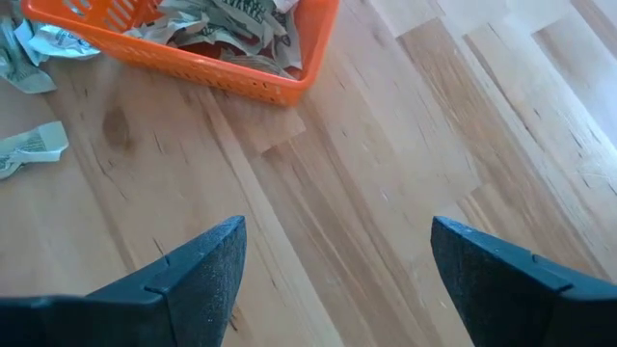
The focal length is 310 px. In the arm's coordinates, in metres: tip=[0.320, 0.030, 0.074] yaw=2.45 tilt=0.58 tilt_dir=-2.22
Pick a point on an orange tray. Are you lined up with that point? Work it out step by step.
Orange tray: at (112, 15)
Spot straight below the gripper: (334, 234)
Error right in the image ≈ -0.147 m
Error up in the image ≈ 0.141 m
Image right, in the arm's axes = (cos(yaw), sin(yaw)) = (cos(2.45), sin(2.45)) = (-0.770, 0.638)
Image up, in the arm's axes = (-sin(yaw), cos(yaw)) = (-0.638, -0.770)
Move = error right × image right + error up × image up = -0.147 × (-0.770, 0.638) + 0.141 × (-0.638, -0.770) = (0.023, -0.202) m
Goal = tip + move = (0.320, 0.030) + (0.023, -0.202) = (0.343, -0.172) m
Distance to move = √(0.023² + (-0.202)²) = 0.203 m
Lined up (within 0.02 m)? 0.203 ≥ 0.02, so no
